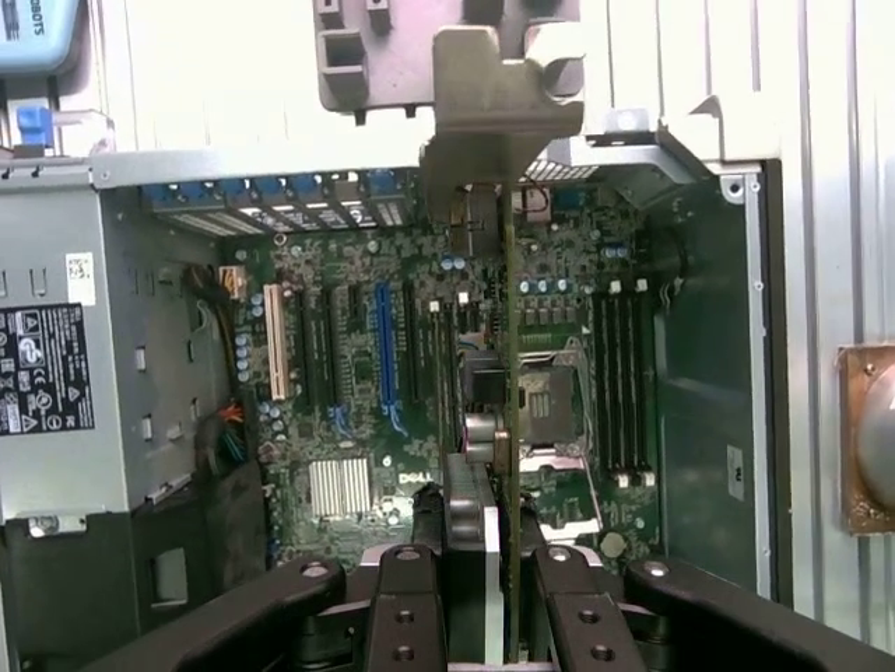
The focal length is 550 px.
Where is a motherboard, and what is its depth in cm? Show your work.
Location: (365, 325)
Opposite edges: (239, 384), (652, 372)
Size in the image = sqrt((652 - 239)**2 + (384 - 372)**2) = 413 px
Actual size ~ 31.8 cm
Distance from the camera = focal length * actual size / size in the image = 550 * 31.8 / 413 = 42.3 cm
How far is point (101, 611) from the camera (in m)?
0.28
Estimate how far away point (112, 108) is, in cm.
42.9
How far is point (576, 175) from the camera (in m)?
0.38
